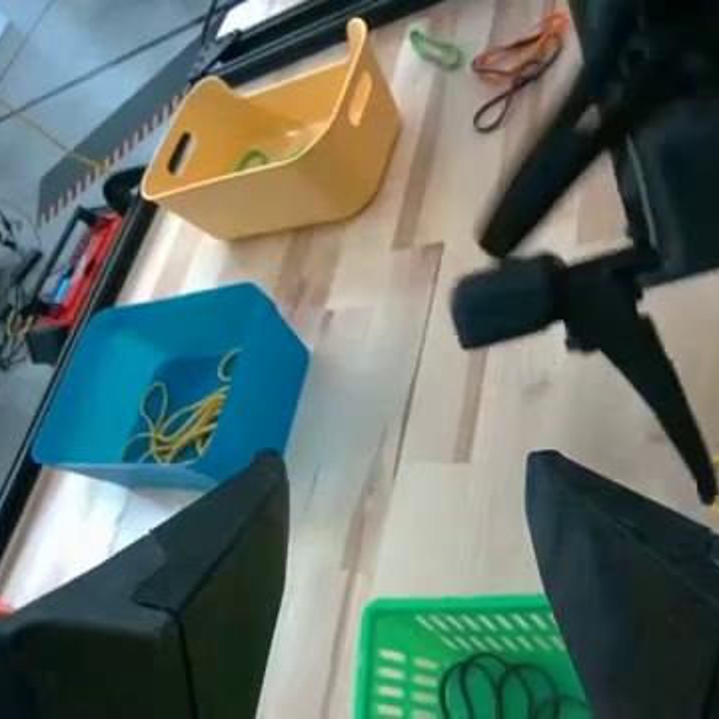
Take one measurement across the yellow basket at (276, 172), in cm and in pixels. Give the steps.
Actual size ~ 20.7 cm
Edges: (150, 199), (392, 101)
Size in the image = sqrt((392 - 150)**2 + (199 - 101)**2) = 261 px
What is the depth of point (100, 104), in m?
3.56
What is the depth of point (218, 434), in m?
0.36
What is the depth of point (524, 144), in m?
0.44
